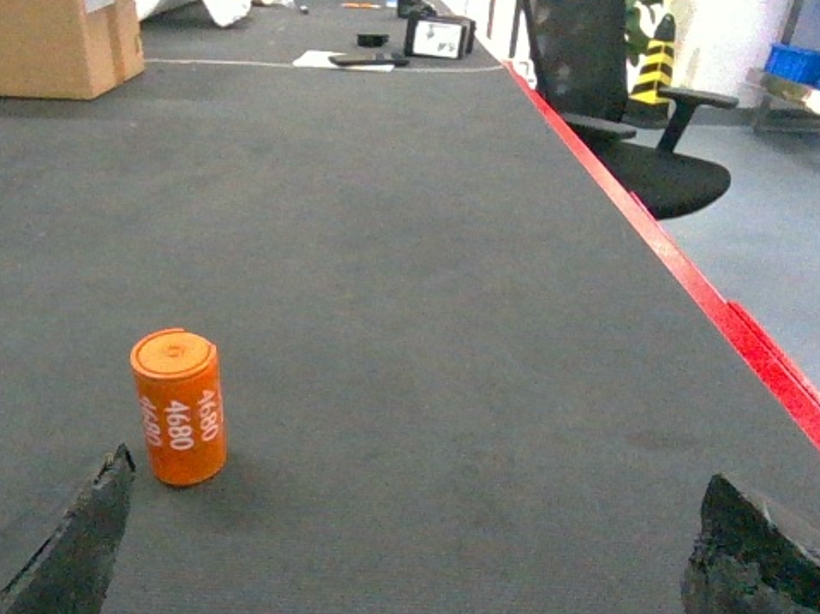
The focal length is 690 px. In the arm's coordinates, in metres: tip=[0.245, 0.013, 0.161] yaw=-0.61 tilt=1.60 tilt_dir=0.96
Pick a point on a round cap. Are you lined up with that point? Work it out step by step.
Round cap: at (170, 354)
Spot straight below the gripper: below the picture
Error right in the picture ≈ -0.096 m
Error up in the picture ≈ 0.237 m
Picture right, in the arm's axes = (cos(yaw), sin(yaw)) = (cos(-0.61), sin(-0.61)) = (0.820, -0.573)
Picture up, in the arm's axes = (-sin(yaw), cos(yaw)) = (0.573, 0.820)
Move = error right · picture right + error up · picture up = -0.096 · (0.820, -0.573) + 0.237 · (0.573, 0.820) = (0.057, 0.249) m
New position = tip + move = (0.245, 0.013) + (0.057, 0.249) = (0.302, 0.262) m
Length of the move = √(0.057² + 0.249²) = 0.255 m
Lined up (within 0.02 m)? 0.255 ≥ 0.02, so no
